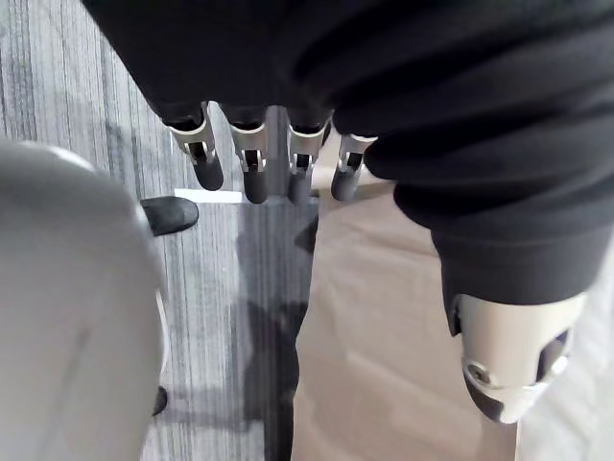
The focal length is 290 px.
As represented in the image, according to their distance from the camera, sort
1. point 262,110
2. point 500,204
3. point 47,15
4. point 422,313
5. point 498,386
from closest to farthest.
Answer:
point 500,204 → point 498,386 → point 262,110 → point 422,313 → point 47,15

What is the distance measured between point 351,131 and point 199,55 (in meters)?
0.040

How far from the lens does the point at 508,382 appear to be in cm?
7.8

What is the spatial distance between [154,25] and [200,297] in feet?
1.946

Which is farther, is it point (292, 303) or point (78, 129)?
point (292, 303)

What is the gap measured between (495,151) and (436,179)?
12 mm

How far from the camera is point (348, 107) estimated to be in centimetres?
6.7

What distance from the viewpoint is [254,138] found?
0.484 feet

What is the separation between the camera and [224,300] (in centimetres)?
61.3

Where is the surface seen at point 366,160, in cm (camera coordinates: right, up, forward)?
(1.4, 2.1, 7.8)

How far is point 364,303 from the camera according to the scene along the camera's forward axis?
15.55 inches

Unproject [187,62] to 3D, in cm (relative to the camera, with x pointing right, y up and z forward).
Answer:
(-3.1, 4.3, 7.1)

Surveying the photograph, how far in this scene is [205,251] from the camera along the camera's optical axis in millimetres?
593

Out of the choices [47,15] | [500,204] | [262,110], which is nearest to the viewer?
[500,204]

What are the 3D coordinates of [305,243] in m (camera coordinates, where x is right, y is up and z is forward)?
(-0.021, -0.011, 0.675)

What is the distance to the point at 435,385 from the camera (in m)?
0.309

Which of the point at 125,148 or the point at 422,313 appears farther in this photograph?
the point at 125,148

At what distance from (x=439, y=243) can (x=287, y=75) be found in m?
0.057

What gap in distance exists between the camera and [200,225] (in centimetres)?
58.6

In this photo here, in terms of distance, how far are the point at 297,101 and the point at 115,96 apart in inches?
23.80

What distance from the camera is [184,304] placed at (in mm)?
583

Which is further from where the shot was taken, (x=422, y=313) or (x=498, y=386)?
(x=422, y=313)
